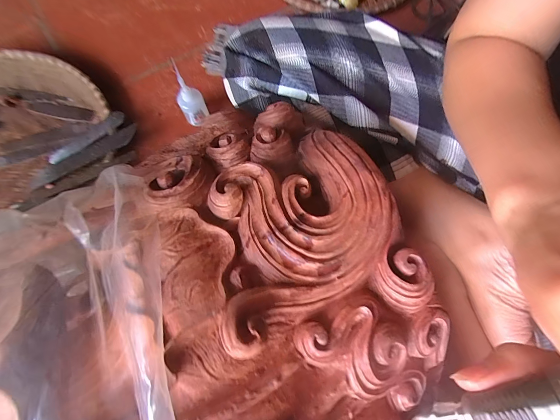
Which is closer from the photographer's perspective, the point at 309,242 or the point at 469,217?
the point at 309,242

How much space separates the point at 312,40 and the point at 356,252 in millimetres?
237

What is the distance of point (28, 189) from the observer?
0.44m

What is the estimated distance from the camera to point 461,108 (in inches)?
9.15

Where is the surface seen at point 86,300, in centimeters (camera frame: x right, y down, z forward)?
(-11.7, 5.5, 18.5)

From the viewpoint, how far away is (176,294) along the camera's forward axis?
20.0 centimetres

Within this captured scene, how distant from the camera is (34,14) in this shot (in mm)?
513

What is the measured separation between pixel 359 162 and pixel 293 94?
0.13 meters

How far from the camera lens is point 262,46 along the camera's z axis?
0.33m

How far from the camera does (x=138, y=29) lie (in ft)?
1.70

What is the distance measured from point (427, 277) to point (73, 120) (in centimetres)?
52.9

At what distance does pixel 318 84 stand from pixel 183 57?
312mm

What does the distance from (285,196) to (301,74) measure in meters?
0.16

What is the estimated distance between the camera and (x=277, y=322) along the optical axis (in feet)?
0.67

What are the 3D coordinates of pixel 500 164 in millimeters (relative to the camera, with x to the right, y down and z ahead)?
(130, -27, 181)

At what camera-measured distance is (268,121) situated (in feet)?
0.91

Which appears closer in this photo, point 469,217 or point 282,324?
point 282,324

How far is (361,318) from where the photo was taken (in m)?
0.22

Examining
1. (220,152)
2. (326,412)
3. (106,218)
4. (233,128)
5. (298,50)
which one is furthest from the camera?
(298,50)

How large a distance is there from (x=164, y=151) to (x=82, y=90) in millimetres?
309

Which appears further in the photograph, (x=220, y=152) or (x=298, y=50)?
(x=298, y=50)

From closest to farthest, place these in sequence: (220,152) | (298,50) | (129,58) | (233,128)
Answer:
(220,152), (233,128), (298,50), (129,58)

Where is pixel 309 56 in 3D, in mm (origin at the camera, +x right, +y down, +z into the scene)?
(30, -159, 317)
